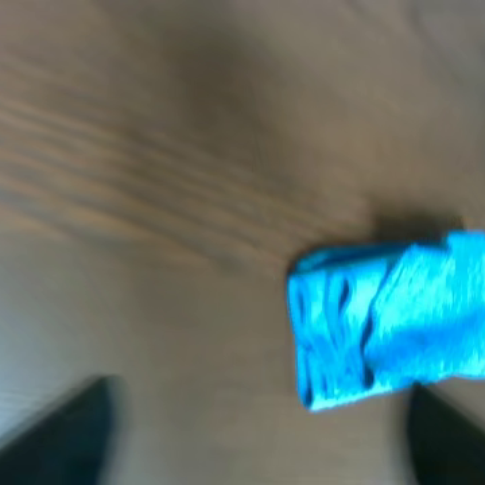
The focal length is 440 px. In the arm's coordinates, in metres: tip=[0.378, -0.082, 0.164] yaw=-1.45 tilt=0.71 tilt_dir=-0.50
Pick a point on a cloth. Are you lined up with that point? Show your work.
Cloth: pixel (394, 319)
Going straight down, the gripper lands at: (117, 328)
Error right in the image ~ 0.171 m
Error up in the image ~ 0.003 m
Image right, in the arm's axes = (cos(yaw), sin(yaw)) = (cos(-1.45), sin(-1.45)) = (0.121, -0.993)
Image up, in the arm's axes = (-sin(yaw), cos(yaw)) = (0.993, 0.121)
Move = error right * image right + error up * image up = 0.171 * (0.121, -0.993) + 0.003 * (0.993, 0.121) = (0.024, -0.169) m
New position = tip + move = (0.378, -0.082) + (0.024, -0.169) = (0.402, -0.251) m
Distance to move = sqrt(0.024**2 + (-0.169)**2) = 0.171 m
Lined up (within 0.02 m)? 0.171 >= 0.02, so no
